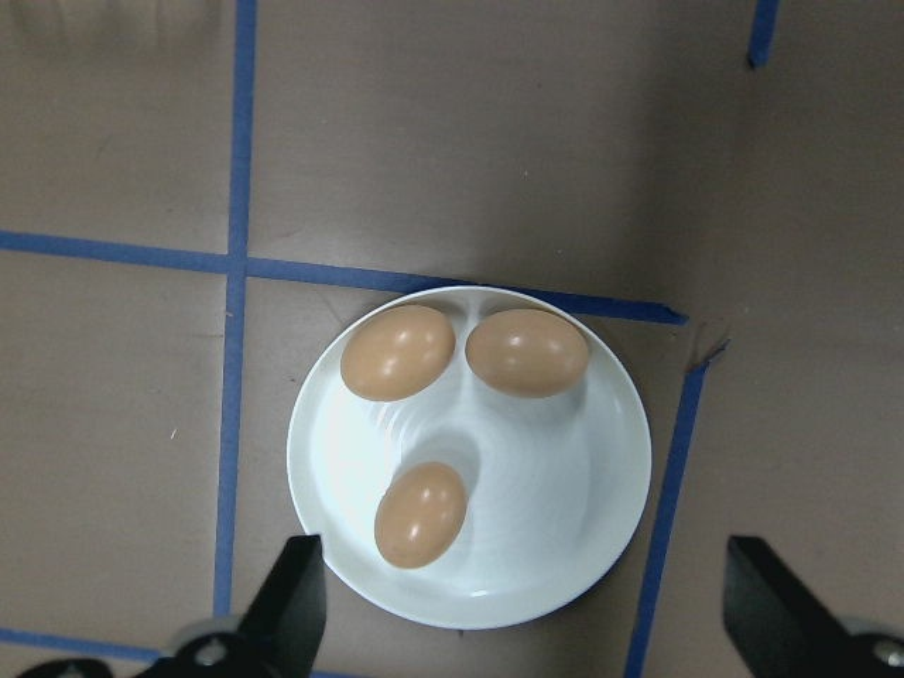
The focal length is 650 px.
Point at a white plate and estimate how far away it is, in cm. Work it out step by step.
Pixel: (554, 469)
Endpoints: (287, 458), (650, 458)
Span in pixels = 650 − 287 = 363 px
Physical span ≈ 18.7 cm
Depth = focal length × physical span / span in pixels = 650 × 18.7 / 363 = 33.5 cm
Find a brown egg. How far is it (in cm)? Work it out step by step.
Pixel: (421, 509)
Endpoints: (395, 565), (445, 465)
Span in pixels = √((445 − 395)² + (565 − 465)²) = 112 px
Physical span ≈ 5.4 cm
Depth = focal length × physical span / span in pixels = 650 × 5.4 / 112 = 31.3 cm
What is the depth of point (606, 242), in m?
0.328
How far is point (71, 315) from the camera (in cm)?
34.6
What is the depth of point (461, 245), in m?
0.330
